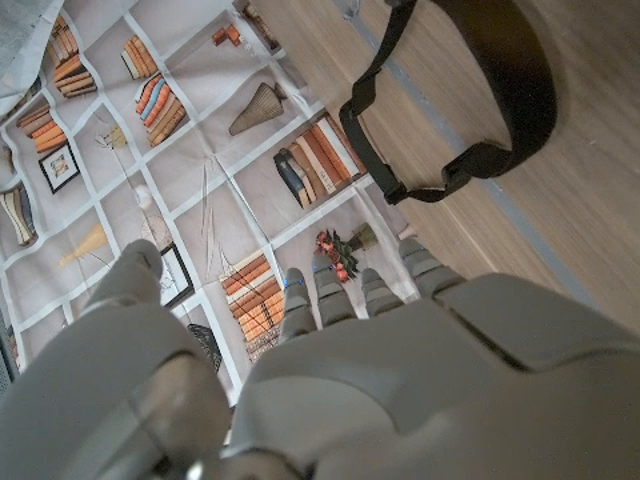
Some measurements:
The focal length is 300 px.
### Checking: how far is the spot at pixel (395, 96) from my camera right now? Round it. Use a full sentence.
Looking through the camera, the spot at pixel (395, 96) is about 13 inches away.

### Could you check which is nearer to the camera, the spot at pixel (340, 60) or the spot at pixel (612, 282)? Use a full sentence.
Looking at the spot at pixel (340, 60) and the spot at pixel (612, 282), what sits nearer the lens is the spot at pixel (612, 282).

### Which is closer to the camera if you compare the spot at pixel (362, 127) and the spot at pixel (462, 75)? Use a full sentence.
Comparing the spot at pixel (362, 127) and the spot at pixel (462, 75), the smaller distance from the camera belongs to the spot at pixel (462, 75).

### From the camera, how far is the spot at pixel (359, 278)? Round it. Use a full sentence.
The z-distance from the camera to the spot at pixel (359, 278) is 20 inches.

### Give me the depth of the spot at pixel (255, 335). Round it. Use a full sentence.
In camera coordinates, the spot at pixel (255, 335) has a depth of 21 inches.

